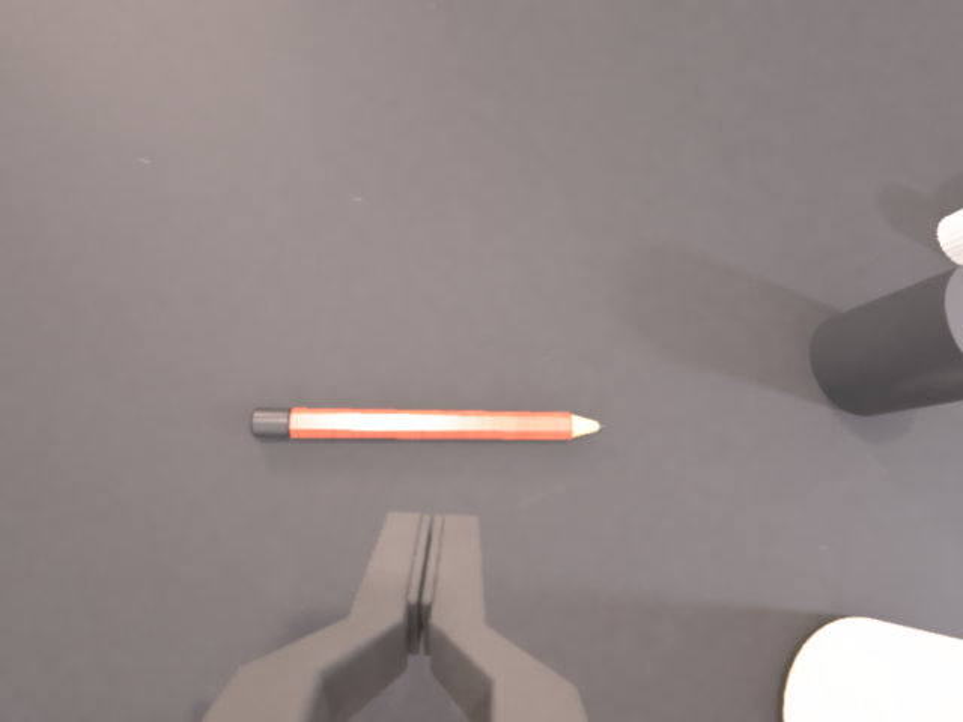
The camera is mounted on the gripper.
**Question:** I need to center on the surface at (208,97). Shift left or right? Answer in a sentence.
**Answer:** In this image, the surface at (208,97) sits on the gripper's left.

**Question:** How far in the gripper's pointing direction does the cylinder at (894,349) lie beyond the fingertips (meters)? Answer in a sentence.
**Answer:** The remaining forward travel before the fingers are even with the cylinder at (894,349) is 0.110 m.

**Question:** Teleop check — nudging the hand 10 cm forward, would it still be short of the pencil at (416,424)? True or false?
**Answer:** false

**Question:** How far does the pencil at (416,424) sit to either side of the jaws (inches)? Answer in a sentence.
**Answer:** Centering the tool tip on the pencil at (416,424) calls for a sideways translation of 0.7 in left.

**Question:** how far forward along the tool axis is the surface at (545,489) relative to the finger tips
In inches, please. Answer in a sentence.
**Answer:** For the fingertips to be even with the surface at (545,489), the arm must advance 3.2 in.

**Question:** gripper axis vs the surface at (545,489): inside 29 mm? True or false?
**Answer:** false

